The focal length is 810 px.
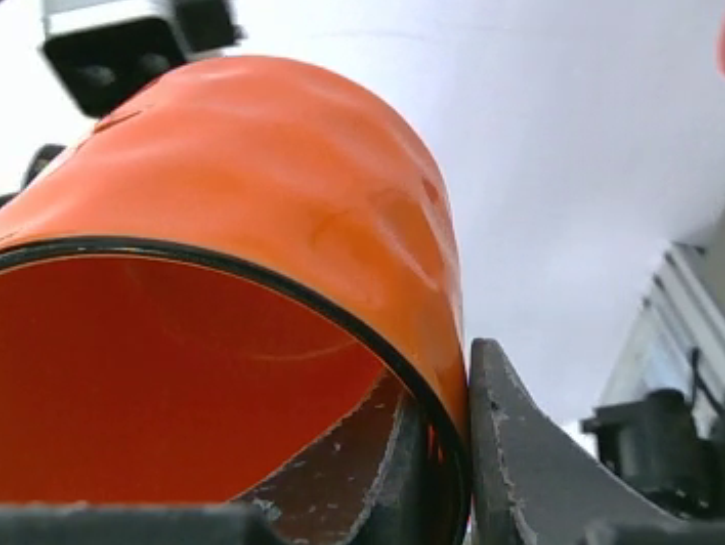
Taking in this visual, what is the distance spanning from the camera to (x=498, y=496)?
79mm

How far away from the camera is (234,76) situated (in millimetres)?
148

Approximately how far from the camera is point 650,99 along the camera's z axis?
2.403 ft

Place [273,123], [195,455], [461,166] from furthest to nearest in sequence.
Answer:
[461,166], [195,455], [273,123]

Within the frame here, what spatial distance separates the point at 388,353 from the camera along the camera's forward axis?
106 mm

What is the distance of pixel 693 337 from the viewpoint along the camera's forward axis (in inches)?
28.53

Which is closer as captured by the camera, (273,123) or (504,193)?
(273,123)

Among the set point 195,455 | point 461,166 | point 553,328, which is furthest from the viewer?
point 553,328

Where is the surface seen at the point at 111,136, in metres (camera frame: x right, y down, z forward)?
(-0.039, -0.022, 0.132)

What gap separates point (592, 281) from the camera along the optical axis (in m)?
0.84

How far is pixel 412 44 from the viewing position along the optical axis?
28.19 inches

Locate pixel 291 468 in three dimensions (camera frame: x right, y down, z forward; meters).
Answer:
(-0.007, 0.021, 0.089)

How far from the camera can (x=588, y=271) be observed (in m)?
0.83

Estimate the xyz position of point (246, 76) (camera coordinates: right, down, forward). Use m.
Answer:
(-0.021, -0.035, 0.148)

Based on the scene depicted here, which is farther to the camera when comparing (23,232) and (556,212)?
(556,212)

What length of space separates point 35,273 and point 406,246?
0.221 feet

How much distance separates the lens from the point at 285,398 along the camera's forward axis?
0.566 feet

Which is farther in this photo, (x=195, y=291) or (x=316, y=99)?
(x=195, y=291)

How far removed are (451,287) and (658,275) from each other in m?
0.75

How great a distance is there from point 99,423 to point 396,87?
0.62m

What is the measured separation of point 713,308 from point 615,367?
21.1cm

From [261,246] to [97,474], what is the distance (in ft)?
0.24

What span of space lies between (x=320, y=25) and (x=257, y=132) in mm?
614
